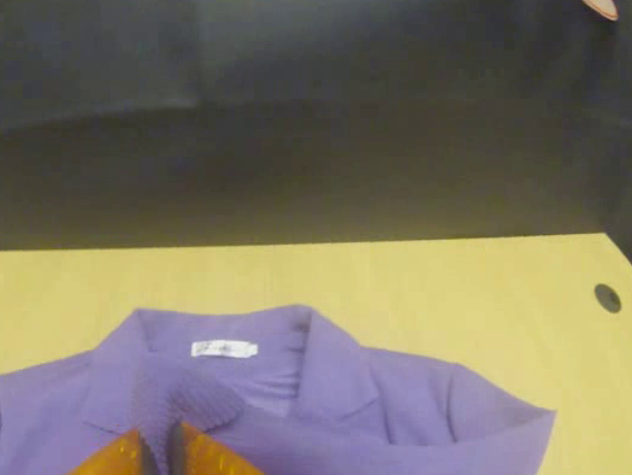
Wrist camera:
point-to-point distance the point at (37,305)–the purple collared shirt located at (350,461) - 34.5 cm
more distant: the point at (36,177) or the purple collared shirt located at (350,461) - The point at (36,177)
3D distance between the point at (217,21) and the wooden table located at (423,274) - 34.7 cm
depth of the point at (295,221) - 43.1 cm
